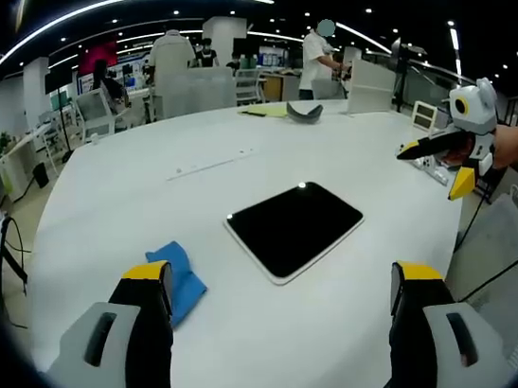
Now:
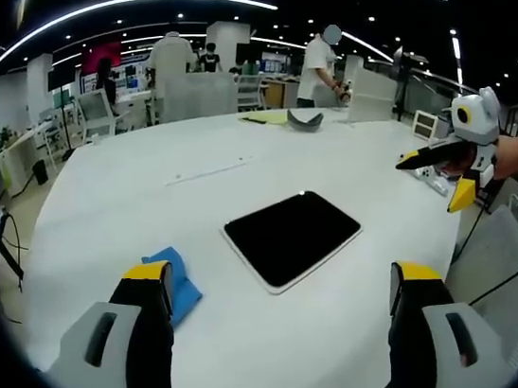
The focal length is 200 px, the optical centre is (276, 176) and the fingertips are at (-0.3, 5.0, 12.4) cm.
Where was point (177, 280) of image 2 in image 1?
[181, 274]
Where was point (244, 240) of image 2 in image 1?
[248, 232]
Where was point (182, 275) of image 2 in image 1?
[186, 269]
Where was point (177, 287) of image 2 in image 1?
[181, 281]
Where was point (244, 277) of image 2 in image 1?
[249, 269]
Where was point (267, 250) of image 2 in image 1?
[271, 241]
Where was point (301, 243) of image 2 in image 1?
[304, 234]
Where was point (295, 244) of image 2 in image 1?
[299, 235]
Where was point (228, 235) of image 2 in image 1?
[232, 227]
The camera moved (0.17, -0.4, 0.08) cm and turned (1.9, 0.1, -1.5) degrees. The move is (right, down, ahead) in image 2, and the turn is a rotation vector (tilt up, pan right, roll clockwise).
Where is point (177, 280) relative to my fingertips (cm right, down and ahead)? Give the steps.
Same point in image 1: (181, 274)
Lens distortion: too large to triangulate
Estimated depth ~ 22.8 cm
Right of the camera ~ -13.9 cm
Down from the camera ~ 14.5 cm
Offset = (right, down, depth) - fingertips = (-13.9, 14.5, 22.8) - (-0.3, 5.0, 12.4) = (-13.6, 9.5, 10.4) cm
Between the fingers? no
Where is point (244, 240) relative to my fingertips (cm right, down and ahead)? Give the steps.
Same point in image 1: (248, 232)
Lens distortion: small
Without the rotation = (248, 232) rotated by (-1.9, -0.1, 1.5) degrees = (246, 238)
Parallax in x = 246 - 244 = 2 px, too small to triangulate
Estimated depth ~ 32.4 cm
Right of the camera ~ -5.4 cm
Down from the camera ~ 10.8 cm
Offset = (right, down, depth) - fingertips = (-5.4, 10.8, 32.4) - (-0.3, 5.0, 12.4) = (-5.1, 5.8, 20.0) cm
Between the fingers? no
